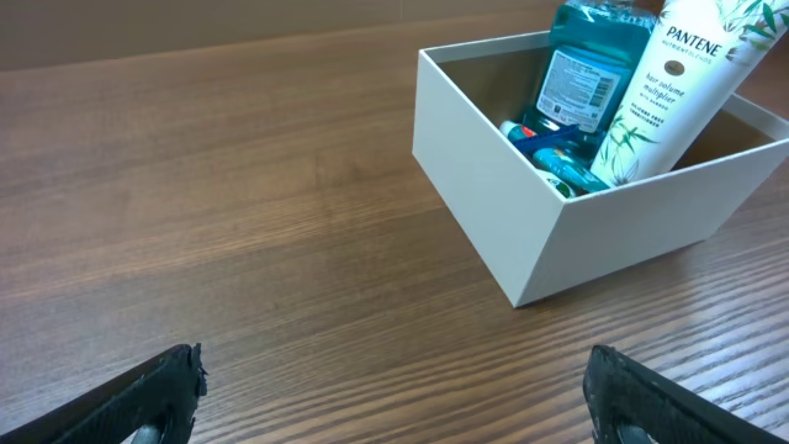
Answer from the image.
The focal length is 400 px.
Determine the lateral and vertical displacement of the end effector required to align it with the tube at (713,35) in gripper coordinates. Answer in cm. 18.1 cm to the right, then 6.9 cm up.
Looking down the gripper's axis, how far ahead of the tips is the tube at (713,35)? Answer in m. About 0.179 m.
